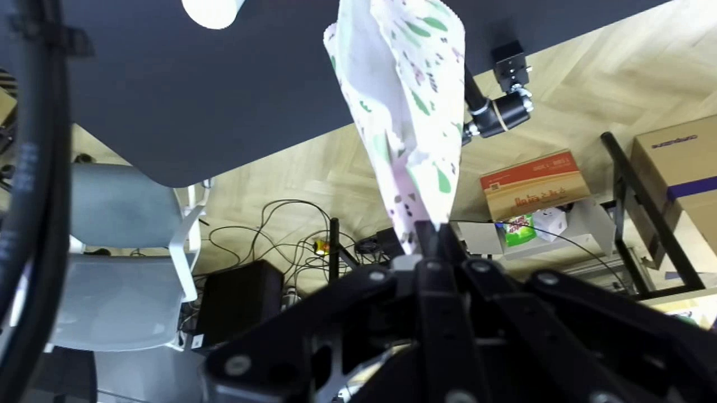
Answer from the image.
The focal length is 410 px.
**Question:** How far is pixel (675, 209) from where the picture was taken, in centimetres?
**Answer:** approx. 162.4 centimetres

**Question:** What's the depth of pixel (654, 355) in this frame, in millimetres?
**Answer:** approx. 98 millimetres

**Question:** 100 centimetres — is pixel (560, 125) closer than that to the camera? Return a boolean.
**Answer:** false

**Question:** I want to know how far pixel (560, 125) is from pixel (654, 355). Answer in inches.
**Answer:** approx. 72.3 inches

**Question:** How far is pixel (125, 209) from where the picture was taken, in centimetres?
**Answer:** approx. 151.8 centimetres

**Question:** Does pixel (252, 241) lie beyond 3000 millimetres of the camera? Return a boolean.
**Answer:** false

